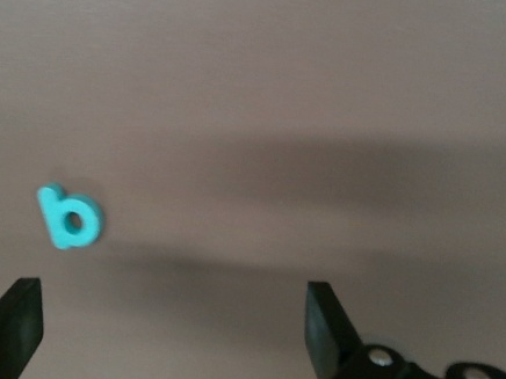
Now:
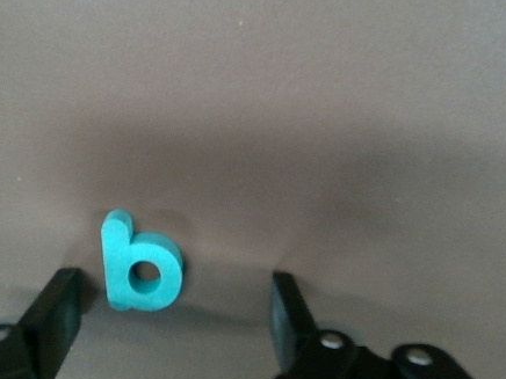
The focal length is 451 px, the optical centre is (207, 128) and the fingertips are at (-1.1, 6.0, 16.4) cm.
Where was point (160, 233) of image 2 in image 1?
[82, 194]
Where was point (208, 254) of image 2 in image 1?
[119, 204]
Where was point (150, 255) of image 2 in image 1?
[73, 207]
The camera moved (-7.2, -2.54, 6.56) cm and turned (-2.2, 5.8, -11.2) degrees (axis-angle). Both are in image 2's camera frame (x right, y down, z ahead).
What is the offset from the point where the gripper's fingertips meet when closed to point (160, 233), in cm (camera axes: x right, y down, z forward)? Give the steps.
Match in image 1: (82, 194)
Lens distortion: small
With the camera's turn undone = (82, 194) rotated by (2.2, -5.8, 11.2) degrees = (23, 148)
Parallax in x = 23 - 160 = -137 px
Pixels from centre = 23 - 207 = -184 px
Depth = (focal length * move right - pixels from centre * move ahead) / parallax = (451 * (-7.2) - (-184) * 6.56) / (-137) = (-3247.2 - (-1207.04)) / (-137) = -2040.16 / (-137) = 14.9 cm
Right of the camera = (x - centre x) * depth / focal length = (160 - 207) * 14.9 / 451 = -1.6 cm
Down from the camera = (y - centre y) * depth / focal length = (233 - 128) * 14.9 / 451 = 3.5 cm
From the fingertips = (right, down, depth) - fingertips = (-1.6, 3.5, 14.9) - (-1.1, 6.0, 16.4) = (-0.5, -2.5, -1.5) cm
If I closed now, would that point be between the fingertips? no
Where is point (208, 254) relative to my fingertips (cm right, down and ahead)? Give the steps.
Match in image 1: (119, 204)
Lens distortion: small
With the camera's turn undone = (119, 204) rotated by (2.2, -5.8, 11.2) degrees = (59, 165)
Parallax in x = 59 - 208 = -149 px
Pixels from centre = 59 - 207 = -148 px
Depth = (focal length * move right - pixels from centre * move ahead) / parallax = (451 * (-7.2) - (-148) * 6.56) / (-149) = (-3247.2 - (-970.88)) / (-149) = -2276.32 / (-149) = 15.3 cm
Right of the camera = (x - centre x) * depth / focal length = (208 - 207) * 15.3 / 451 = 0.0 cm
Down from the camera = (y - centre y) * depth / focal length = (254 - 128) * 15.3 / 451 = 4.3 cm
From the fingertips = (right, down, depth) - fingertips = (0.0, 4.3, 15.3) - (-1.1, 6.0, 16.4) = (1.1, -1.7, -1.1) cm
If I closed now, would that point be between the fingertips? maybe
